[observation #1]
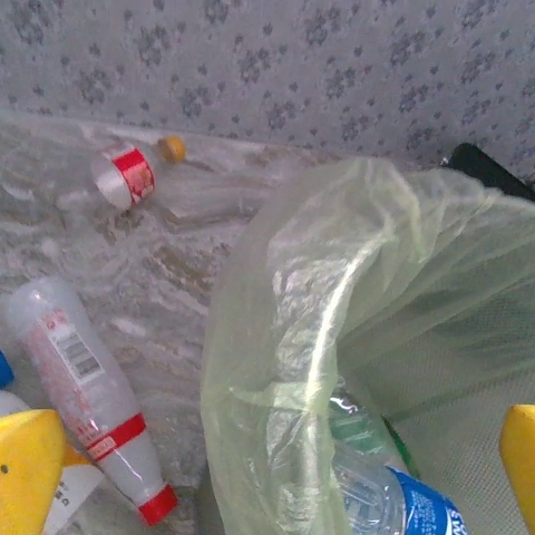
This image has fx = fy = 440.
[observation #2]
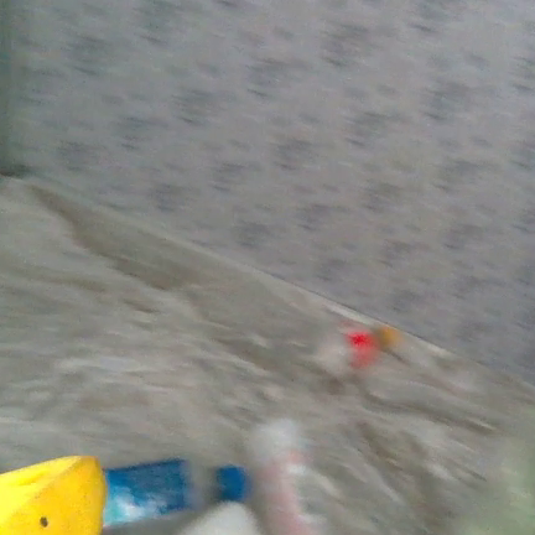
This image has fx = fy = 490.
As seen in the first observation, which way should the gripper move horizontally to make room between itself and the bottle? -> right
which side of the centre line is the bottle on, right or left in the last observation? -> left
